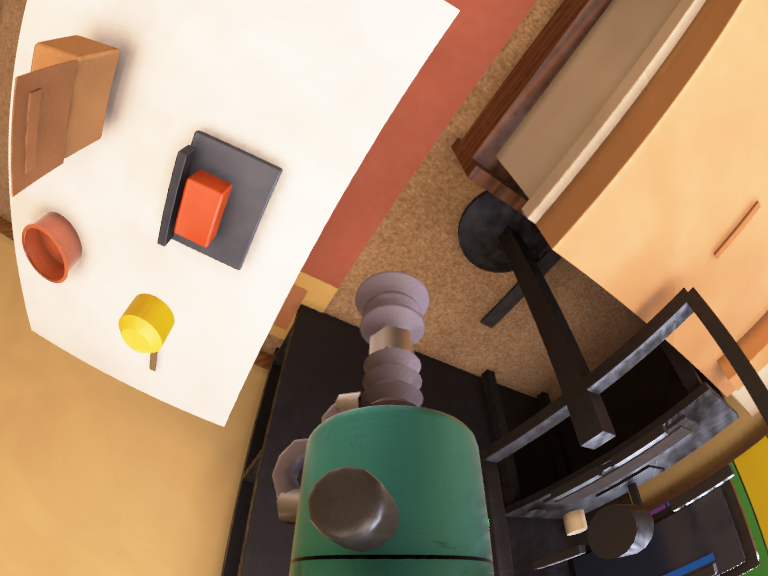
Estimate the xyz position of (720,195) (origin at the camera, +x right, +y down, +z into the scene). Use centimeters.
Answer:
(63.6, -17.5, 48.1)

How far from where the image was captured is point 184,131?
1.363ft

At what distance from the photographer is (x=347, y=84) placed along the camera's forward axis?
1.277 ft

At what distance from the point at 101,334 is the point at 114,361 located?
0.09 meters

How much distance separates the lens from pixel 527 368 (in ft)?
5.82

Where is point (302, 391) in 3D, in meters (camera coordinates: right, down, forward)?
(-0.276, 0.351, 1.204)

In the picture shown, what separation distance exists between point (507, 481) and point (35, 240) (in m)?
1.67

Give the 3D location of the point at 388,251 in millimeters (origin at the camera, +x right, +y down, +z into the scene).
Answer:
(17, -134, 1357)

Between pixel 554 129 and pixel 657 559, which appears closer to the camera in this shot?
pixel 554 129

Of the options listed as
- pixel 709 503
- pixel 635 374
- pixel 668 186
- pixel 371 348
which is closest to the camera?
pixel 371 348

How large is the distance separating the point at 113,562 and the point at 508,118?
1.77m

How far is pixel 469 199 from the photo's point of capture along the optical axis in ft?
4.01

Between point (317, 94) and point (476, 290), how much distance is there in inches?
46.65

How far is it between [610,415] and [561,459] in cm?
32.8

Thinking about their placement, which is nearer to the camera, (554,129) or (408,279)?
(408,279)

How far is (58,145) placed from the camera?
280 millimetres

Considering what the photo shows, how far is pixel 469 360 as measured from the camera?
172.7 cm

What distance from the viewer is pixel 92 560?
684mm

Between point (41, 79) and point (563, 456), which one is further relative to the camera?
point (563, 456)

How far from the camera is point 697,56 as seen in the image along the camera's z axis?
0.35 m

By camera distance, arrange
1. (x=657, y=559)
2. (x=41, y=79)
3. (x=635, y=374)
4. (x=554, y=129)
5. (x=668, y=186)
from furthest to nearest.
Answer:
(x=635, y=374) → (x=657, y=559) → (x=554, y=129) → (x=668, y=186) → (x=41, y=79)

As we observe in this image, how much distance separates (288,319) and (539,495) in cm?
123.4

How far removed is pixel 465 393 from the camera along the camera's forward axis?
1649mm
